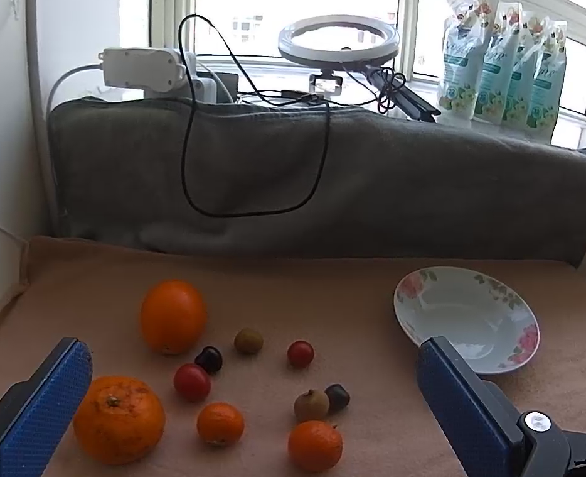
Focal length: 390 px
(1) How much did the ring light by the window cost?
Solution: I can't tell what the ring light cost from the photo.
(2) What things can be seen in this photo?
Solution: There are orange citrus fruits, small red, brown and dark round fruits, a floral dish, a brown cloth, a grey cover, a ring light, cables, a white device, some plastic pouches, a window and the gripper's two fingers.
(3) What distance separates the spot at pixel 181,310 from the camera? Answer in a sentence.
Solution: The camera sees the spot at pixel 181,310 at a depth of 13.4 in.
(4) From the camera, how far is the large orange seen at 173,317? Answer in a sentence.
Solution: Measured from the camera, the large orange seen at 173,317 is 13.2 in away.
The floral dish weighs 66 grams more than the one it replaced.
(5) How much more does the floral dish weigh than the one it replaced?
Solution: It weighs 66 grams more than the one it replaced.
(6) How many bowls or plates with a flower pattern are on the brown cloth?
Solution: There is one flower-patterned dish on the cloth.
